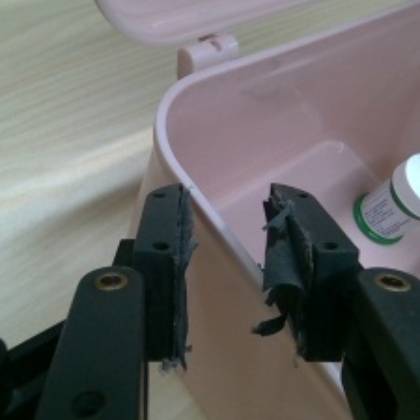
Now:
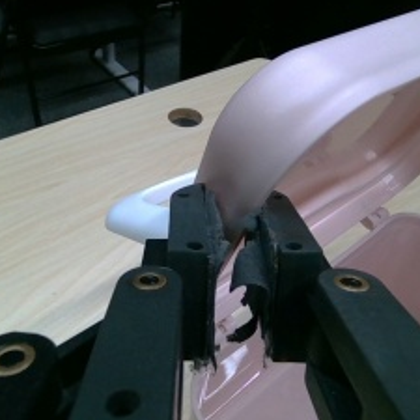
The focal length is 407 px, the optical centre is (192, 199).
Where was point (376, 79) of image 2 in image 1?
out of view
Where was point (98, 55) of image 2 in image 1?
out of view
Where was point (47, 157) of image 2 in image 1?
out of view
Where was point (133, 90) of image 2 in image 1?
out of view
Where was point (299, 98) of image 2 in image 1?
out of view
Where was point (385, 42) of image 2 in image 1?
out of view
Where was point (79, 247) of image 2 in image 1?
out of view
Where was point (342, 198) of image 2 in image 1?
out of view
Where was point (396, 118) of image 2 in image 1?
out of view
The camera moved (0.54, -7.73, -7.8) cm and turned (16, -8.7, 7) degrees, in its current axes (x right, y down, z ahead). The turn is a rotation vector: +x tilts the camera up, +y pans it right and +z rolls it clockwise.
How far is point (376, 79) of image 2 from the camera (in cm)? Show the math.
Same point in image 1: out of view, so can't triangulate
Depth ≈ 8.7 cm
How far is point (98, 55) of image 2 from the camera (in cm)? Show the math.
Same point in image 1: out of view, so can't triangulate
Depth ≈ 195.1 cm
